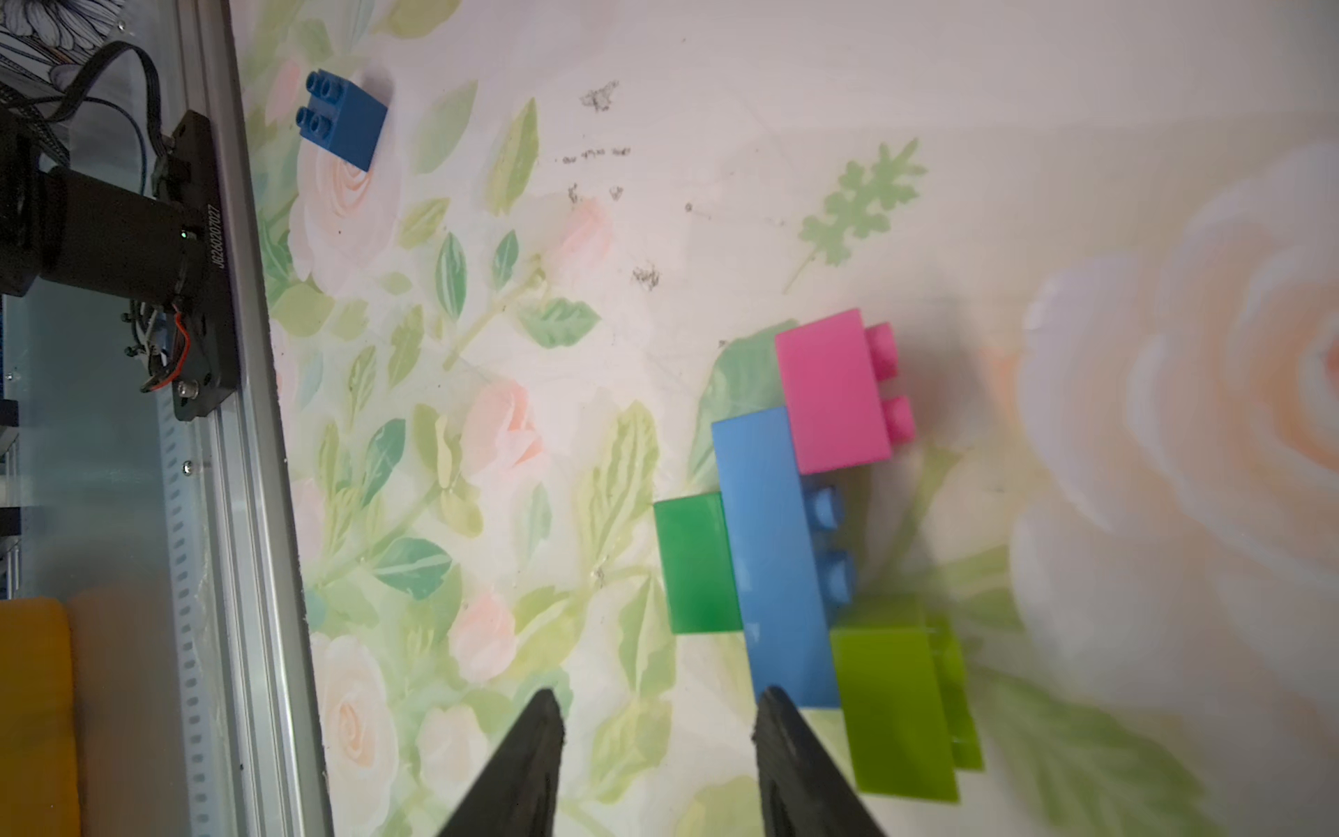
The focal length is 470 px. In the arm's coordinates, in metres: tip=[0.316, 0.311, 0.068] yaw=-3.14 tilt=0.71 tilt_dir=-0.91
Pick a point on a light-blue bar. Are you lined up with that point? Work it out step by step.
Light-blue bar: pixel (775, 552)
Going straight down, the gripper lands at: (724, 645)
Error right in the image ≈ 0.015 m
Error up in the image ≈ 0.025 m
Image right, in the arm's axes = (cos(yaw), sin(yaw)) = (cos(-3.14), sin(-3.14)) = (-1.000, -0.002)
Image up, in the arm's axes = (-sin(yaw), cos(yaw)) = (0.002, -1.000)
Move = error right × image right + error up × image up = 0.015 × (-1.000, -0.002) + 0.025 × (0.002, -1.000) = (-0.015, -0.025) m
Target = tip + move = (0.316, 0.311) + (-0.015, -0.025) = (0.301, 0.286) m
Distance to move = √((-0.015)² + (-0.025)²) = 0.029 m
Lined up (within 0.02 m)? 0.029 ≥ 0.02, so no
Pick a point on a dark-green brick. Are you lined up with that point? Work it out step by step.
Dark-green brick: pixel (697, 561)
Going straight down, the gripper lands at: (724, 645)
Error right in the image ≈ -0.008 m
Error up in the image ≈ 0.020 m
Image right, in the arm's axes = (cos(yaw), sin(yaw)) = (cos(-3.14), sin(-3.14)) = (-1.000, -0.002)
Image up, in the arm's axes = (-sin(yaw), cos(yaw)) = (0.002, -1.000)
Move = error right × image right + error up × image up = -0.008 × (-1.000, -0.002) + 0.020 × (0.002, -1.000) = (0.008, -0.020) m
Target = tip + move = (0.316, 0.311) + (0.008, -0.020) = (0.324, 0.291) m
Distance to move = √(0.008² + (-0.020)²) = 0.022 m
Lined up (within 0.02 m)? 0.022 ≥ 0.02, so no
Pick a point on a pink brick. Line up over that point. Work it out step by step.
Pink brick: pixel (833, 392)
Going straight down, the gripper lands at: (724, 645)
Error right in the image ≈ 0.030 m
Error up in the image ≈ 0.062 m
Image right, in the arm's axes = (cos(yaw), sin(yaw)) = (cos(-3.14), sin(-3.14)) = (-1.000, -0.002)
Image up, in the arm's axes = (-sin(yaw), cos(yaw)) = (0.002, -1.000)
Move = error right × image right + error up × image up = 0.030 × (-1.000, -0.002) + 0.062 × (0.002, -1.000) = (-0.030, -0.062) m
Target = tip + move = (0.316, 0.311) + (-0.030, -0.062) = (0.286, 0.249) m
Distance to move = √((-0.030)² + (-0.062)²) = 0.069 m
Lined up before the move (within 0.02 m)? 0.069 ≥ 0.02, so no
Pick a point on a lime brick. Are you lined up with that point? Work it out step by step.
Lime brick: pixel (899, 709)
Going straight down, the gripper lands at: (724, 645)
Error right in the image ≈ 0.042 m
Error up in the image ≈ -0.005 m
Image right, in the arm's axes = (cos(yaw), sin(yaw)) = (cos(-3.14), sin(-3.14)) = (-1.000, -0.002)
Image up, in the arm's axes = (-sin(yaw), cos(yaw)) = (0.002, -1.000)
Move = error right × image right + error up × image up = 0.042 × (-1.000, -0.002) + (-0.005) × (0.002, -1.000) = (-0.042, 0.005) m
Target = tip + move = (0.316, 0.311) + (-0.042, 0.005) = (0.274, 0.316) m
Distance to move = √((-0.042)² + 0.005²) = 0.042 m
Lined up (within 0.02 m)? 0.042 ≥ 0.02, so no
